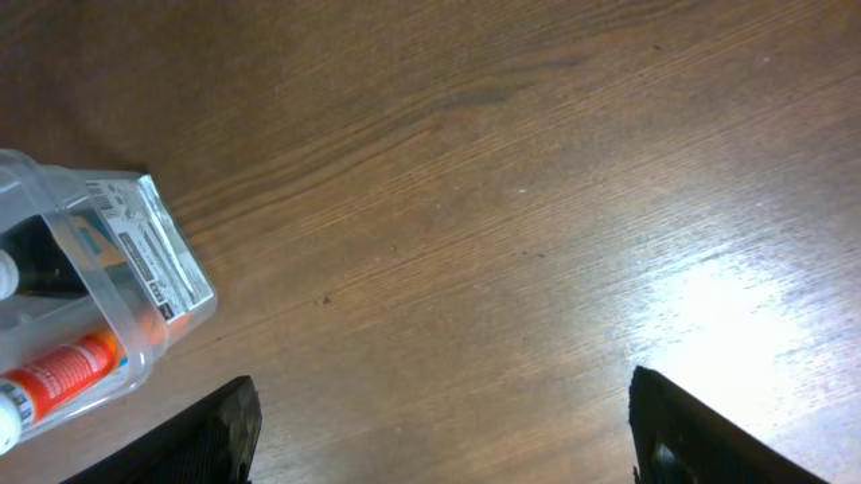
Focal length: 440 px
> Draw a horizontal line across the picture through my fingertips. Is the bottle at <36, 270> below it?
no
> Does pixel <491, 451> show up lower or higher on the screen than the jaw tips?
lower
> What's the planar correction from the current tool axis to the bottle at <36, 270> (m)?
0.211 left, 0.040 down
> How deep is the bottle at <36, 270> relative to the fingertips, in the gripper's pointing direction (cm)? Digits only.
13.1
